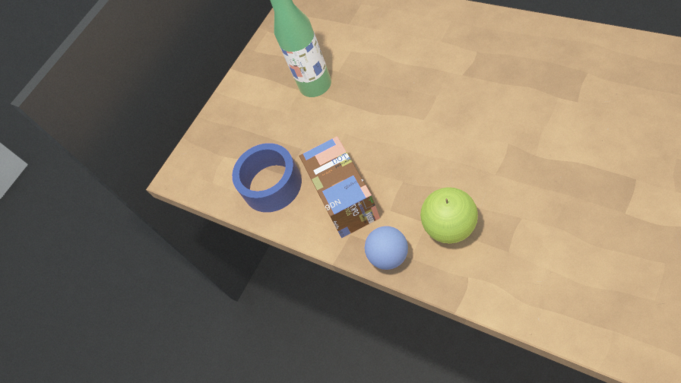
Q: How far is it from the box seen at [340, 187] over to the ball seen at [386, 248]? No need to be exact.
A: 11 centimeters
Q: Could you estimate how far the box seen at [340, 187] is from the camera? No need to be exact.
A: 83 centimeters
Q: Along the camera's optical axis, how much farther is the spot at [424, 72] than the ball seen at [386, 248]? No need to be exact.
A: 21 centimeters
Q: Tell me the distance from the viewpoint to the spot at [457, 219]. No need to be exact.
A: 77 centimeters
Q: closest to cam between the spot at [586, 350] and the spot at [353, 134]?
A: The spot at [586, 350]
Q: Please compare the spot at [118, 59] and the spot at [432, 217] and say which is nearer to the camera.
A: The spot at [432, 217]
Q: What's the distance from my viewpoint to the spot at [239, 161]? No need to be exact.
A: 93 centimeters
